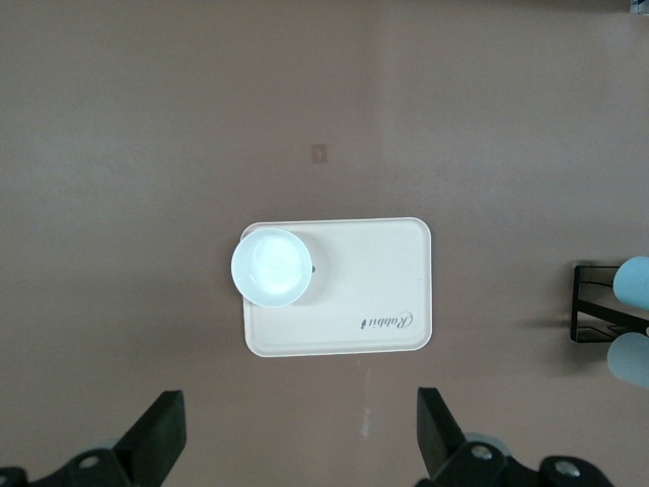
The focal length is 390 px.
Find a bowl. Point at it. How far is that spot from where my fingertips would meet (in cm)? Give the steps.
Where the fingertips would meet: pixel (303, 396), depth ≈ 16.4 cm
Bowl: pixel (271, 259), depth ≈ 61.7 cm
Ahead = object depth - fingertip depth = 61.7 - 16.4 = 45.3 cm
Right of the fingertips ≈ -7.8 cm
Down from the fingertips ≈ -4.5 cm
Total distance = √(ahead² + right² + down²) = √(45.3² + (-7.8)² + (-4.5)²) = 46.2 cm
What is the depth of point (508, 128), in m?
0.630
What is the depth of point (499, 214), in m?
0.643
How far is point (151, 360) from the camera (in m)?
0.642
